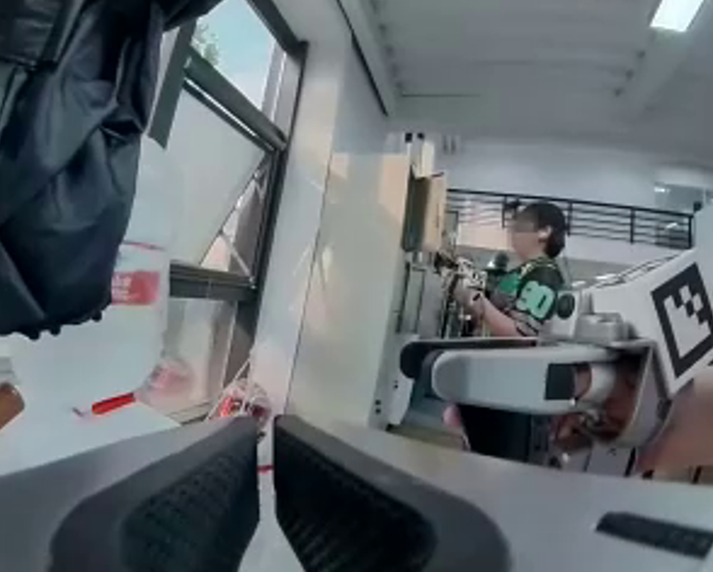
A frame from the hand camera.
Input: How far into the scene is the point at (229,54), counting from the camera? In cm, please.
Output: 142.0 cm
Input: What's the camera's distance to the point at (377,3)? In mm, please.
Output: 1805 mm
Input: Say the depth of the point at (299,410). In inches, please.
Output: 69.9 in
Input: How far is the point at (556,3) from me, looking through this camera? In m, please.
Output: 1.628 m
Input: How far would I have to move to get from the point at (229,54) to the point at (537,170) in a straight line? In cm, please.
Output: 510.7 cm
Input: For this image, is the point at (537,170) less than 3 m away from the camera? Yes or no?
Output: no
